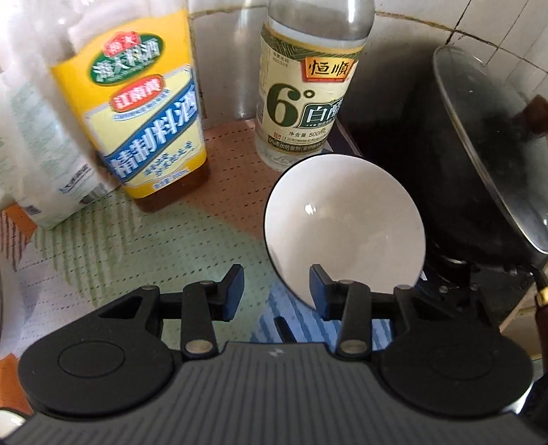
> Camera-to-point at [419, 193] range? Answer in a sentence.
It's about 9.0 inches away.
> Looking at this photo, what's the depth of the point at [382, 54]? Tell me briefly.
8.7 inches.
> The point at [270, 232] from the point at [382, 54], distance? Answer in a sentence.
It's about 8.8 inches.
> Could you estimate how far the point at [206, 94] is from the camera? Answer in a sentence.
That's 8.1 inches.
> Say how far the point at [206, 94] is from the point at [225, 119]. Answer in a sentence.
That's roughly 1.6 inches.
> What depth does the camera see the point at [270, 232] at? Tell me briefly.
About 6.4 inches from the camera.
